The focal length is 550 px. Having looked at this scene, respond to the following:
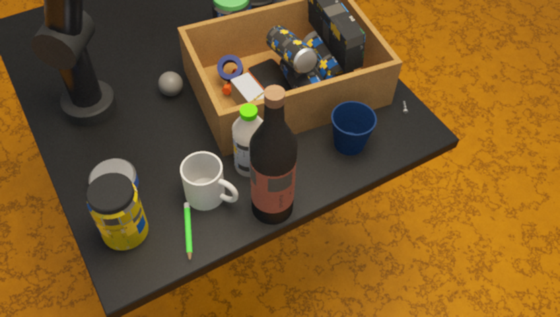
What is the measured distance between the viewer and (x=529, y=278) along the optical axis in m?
1.778

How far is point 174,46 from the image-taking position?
1.265 metres

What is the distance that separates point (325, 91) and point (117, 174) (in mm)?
415

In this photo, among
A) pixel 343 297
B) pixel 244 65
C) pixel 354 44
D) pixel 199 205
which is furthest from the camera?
pixel 343 297

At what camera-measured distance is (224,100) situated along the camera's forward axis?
1162mm

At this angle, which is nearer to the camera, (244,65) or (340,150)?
(340,150)

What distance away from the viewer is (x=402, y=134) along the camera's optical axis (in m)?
1.120

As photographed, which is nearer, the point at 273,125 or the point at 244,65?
the point at 273,125

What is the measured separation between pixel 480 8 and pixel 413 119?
1.742 metres

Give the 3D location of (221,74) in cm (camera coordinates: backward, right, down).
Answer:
(-114.9, -12.3, -17.5)

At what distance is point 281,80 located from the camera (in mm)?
1191

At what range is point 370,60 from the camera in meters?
1.173

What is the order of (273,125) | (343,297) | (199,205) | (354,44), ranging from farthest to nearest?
(343,297) > (354,44) > (199,205) > (273,125)

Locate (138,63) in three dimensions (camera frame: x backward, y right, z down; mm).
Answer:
(-1229, -318, -214)

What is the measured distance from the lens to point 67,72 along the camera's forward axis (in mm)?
1023

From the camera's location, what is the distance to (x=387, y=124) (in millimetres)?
1135

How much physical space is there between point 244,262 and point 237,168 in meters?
0.813

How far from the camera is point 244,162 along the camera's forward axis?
1012 mm

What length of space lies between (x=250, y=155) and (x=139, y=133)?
0.342 meters

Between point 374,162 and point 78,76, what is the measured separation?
1.935 ft

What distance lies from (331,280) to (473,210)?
581mm

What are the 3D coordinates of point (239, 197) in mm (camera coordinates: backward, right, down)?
(-1019, -76, 72)
